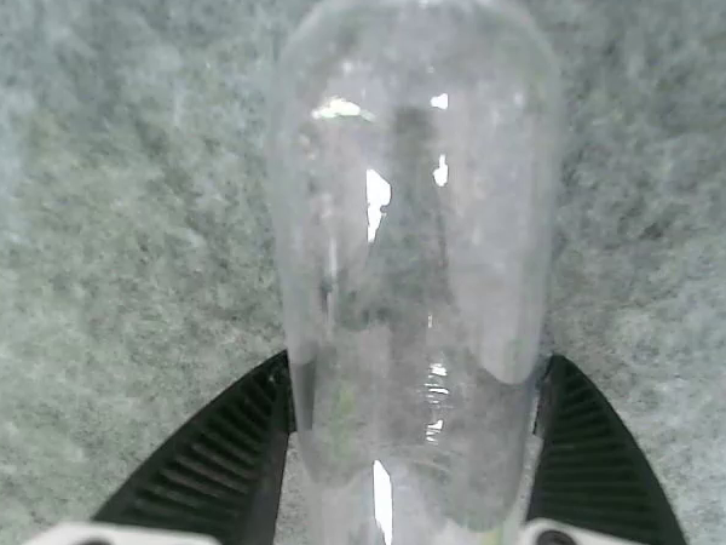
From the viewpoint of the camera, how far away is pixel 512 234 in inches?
4.07

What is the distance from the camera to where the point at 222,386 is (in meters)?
0.128

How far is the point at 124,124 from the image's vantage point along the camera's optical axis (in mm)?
104

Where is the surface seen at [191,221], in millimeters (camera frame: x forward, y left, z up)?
(111, 35, 10)

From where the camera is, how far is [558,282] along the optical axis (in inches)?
4.48

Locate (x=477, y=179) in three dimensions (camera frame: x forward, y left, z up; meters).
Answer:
(0.099, -0.021, 0.017)

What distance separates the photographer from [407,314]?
0.110 m

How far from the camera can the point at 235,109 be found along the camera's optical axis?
0.102 metres

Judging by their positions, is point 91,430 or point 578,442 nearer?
point 578,442

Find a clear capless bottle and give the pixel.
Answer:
(414, 228)

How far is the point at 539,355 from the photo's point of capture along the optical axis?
116 mm

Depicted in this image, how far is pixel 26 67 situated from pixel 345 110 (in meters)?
0.060

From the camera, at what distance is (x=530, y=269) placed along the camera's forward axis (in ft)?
0.353

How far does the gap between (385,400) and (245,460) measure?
1.38 inches

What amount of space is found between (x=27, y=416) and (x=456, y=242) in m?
0.111

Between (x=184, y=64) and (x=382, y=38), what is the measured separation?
0.036 meters

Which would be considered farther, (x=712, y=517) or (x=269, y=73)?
(x=712, y=517)
